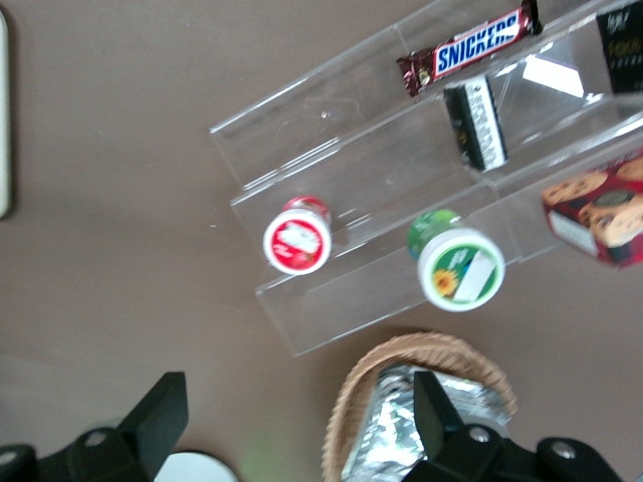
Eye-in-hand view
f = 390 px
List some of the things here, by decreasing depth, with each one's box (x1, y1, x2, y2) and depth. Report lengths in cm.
- silver foil package: [342, 365, 510, 482]; 50.6 cm
- brown wicker basket: [323, 332, 517, 482]; 50.4 cm
- snickers candy bar: [397, 0, 542, 96]; 39.7 cm
- white round object: [263, 208, 332, 275]; 32.2 cm
- silver foil package: [444, 75, 508, 172]; 31.0 cm
- white round object: [418, 228, 505, 312]; 25.7 cm
- red cookie box: [542, 148, 643, 266]; 25.4 cm

